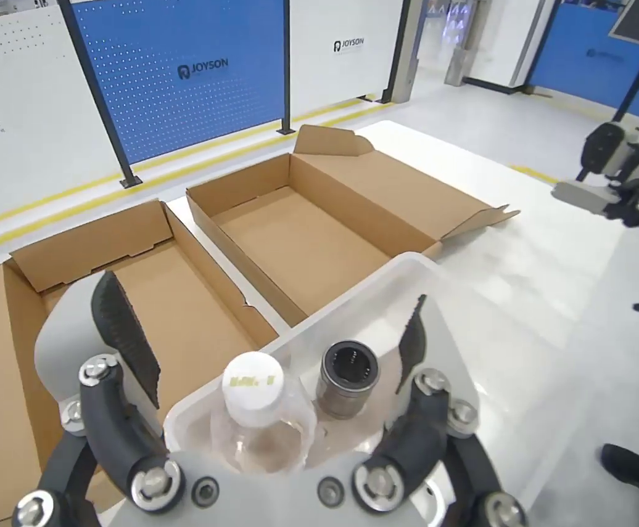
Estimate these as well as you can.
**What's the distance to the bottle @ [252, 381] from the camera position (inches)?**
around 5.0 in

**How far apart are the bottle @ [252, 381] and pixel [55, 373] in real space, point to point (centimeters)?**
around 7.5 cm

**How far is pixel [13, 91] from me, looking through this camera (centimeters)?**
around 136.6 cm

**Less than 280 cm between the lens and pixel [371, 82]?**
nope

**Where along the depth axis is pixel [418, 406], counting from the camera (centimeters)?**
around 8.2 cm

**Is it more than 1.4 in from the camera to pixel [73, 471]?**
yep

